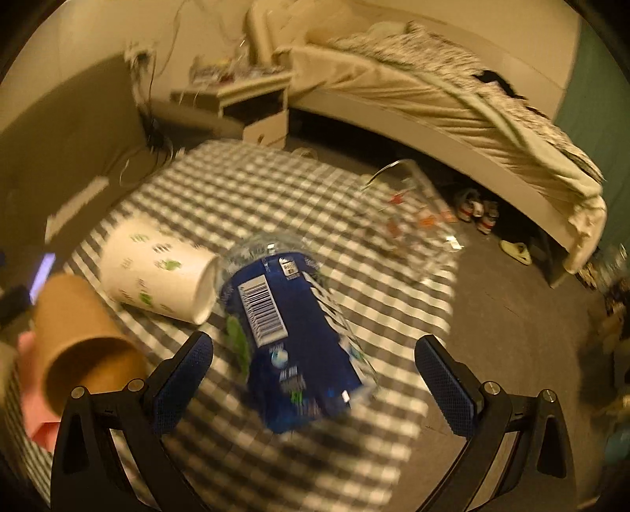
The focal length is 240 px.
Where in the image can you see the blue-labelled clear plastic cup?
(291,335)

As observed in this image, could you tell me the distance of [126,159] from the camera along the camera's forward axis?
2.136ft

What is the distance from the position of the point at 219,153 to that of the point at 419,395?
1.221ft

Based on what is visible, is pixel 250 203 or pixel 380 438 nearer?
pixel 380 438

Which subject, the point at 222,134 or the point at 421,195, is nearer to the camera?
the point at 421,195

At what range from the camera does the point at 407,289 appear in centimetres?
20.5

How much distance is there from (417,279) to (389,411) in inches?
4.79

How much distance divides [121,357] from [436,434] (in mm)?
782

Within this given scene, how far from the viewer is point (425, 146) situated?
934 millimetres

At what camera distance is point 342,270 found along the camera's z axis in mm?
210

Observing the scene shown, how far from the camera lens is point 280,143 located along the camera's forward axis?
121.5cm

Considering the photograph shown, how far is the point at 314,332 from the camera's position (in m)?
0.11

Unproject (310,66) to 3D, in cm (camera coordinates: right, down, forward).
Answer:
(-2.1, -101.3, 93.8)

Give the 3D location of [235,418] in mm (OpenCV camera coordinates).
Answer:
(-53, 104, 133)

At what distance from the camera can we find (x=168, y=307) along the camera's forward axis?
0.446ft

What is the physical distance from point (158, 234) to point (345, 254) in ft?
0.52

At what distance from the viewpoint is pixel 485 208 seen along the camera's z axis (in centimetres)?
100.9

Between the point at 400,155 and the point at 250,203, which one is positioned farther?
the point at 400,155
